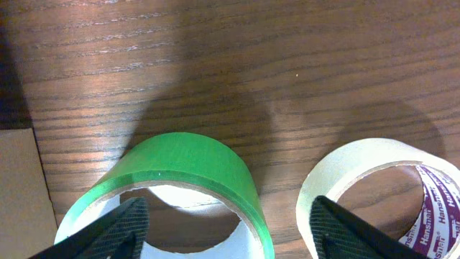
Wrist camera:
Operator: Were the photo reflected across its vertical midline, where would the white tape roll at (369, 155) end up, right or left?
Robot: Left
Operator: Suppose a coordinate system puts the green tape roll at (182, 160) at a higher x than the white tape roll at (369, 155). Toward which image side, left or right, does x increase?
Robot: Left
